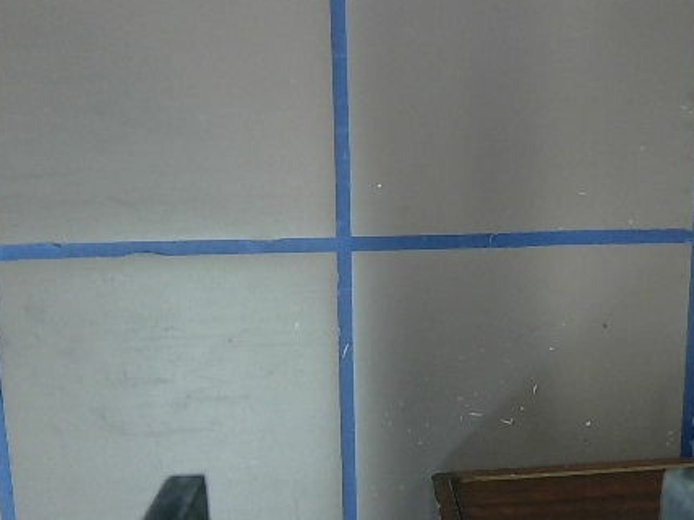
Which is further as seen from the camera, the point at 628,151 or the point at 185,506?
the point at 628,151

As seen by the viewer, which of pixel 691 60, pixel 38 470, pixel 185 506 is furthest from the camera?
pixel 38 470

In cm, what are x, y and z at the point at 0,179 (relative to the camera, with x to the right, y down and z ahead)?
(-22.5, -5.2, 50.6)

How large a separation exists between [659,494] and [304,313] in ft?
0.845

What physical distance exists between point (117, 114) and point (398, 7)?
192mm

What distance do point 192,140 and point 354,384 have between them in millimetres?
195

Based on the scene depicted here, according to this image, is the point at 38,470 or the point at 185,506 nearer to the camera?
the point at 185,506

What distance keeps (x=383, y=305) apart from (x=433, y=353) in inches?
1.90

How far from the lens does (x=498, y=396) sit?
0.516 metres

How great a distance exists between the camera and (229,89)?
497 mm

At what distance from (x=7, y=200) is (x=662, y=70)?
435 millimetres

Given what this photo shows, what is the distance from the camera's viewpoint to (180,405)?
521mm

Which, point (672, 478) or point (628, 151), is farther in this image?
point (628, 151)

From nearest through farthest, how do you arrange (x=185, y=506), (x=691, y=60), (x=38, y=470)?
1. (x=185, y=506)
2. (x=691, y=60)
3. (x=38, y=470)

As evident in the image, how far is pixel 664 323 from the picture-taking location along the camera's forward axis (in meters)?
0.508

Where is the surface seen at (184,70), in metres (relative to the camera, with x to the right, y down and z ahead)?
(-0.104, -0.121, 0.496)

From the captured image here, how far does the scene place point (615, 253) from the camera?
1.652 feet

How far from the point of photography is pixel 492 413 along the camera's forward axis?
51.7 cm

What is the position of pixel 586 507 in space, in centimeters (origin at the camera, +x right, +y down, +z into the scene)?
(14.7, 15.3, 45.4)

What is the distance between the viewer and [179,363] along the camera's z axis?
1.699 ft

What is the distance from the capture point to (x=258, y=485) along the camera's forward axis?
1.728ft

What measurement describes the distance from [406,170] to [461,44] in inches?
3.44

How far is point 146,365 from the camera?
51.9cm
